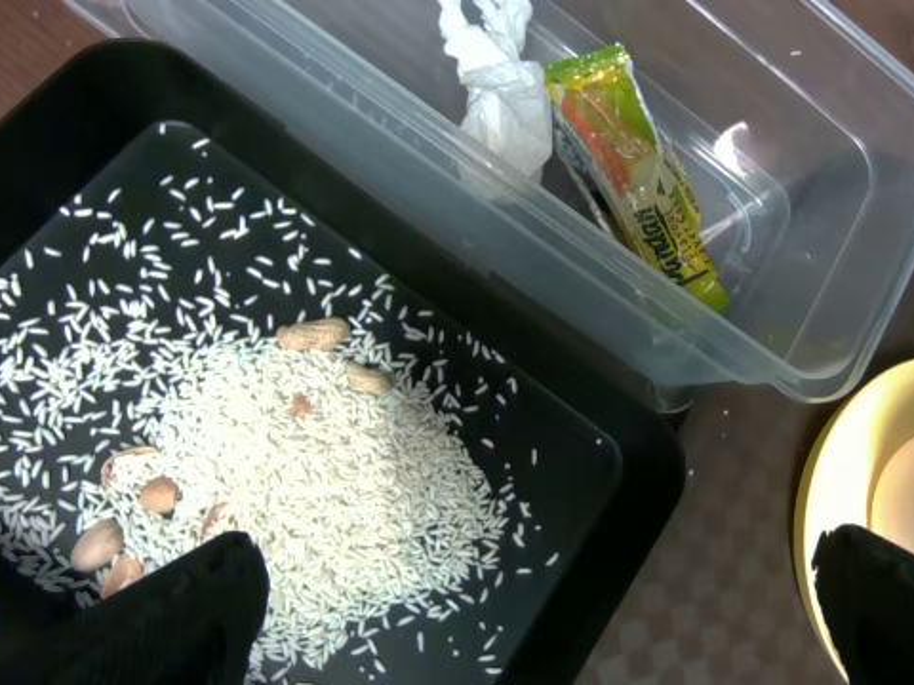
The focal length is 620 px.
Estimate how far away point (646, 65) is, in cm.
29.5
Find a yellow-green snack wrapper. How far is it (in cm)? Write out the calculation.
Pixel: (617, 155)
Edges: (603, 202), (680, 165)
Size in pixels = sqrt((680 - 603)^2 + (202 - 165)^2) = 85 px
Physical size: about 4.0 cm
Distance from the camera = focal length * physical size / size in pixels = 620 * 4.0 / 85 = 29.2 cm
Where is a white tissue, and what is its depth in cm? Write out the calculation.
Pixel: (507, 122)
Edges: (469, 95), (543, 80)
Size in pixels = sqrt((543 - 469)^2 + (95 - 80)^2) = 76 px
Physical size: about 3.3 cm
Distance from the camera = focal length * physical size / size in pixels = 620 * 3.3 / 76 = 26.9 cm
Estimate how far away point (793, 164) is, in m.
0.296
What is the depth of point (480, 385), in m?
0.267
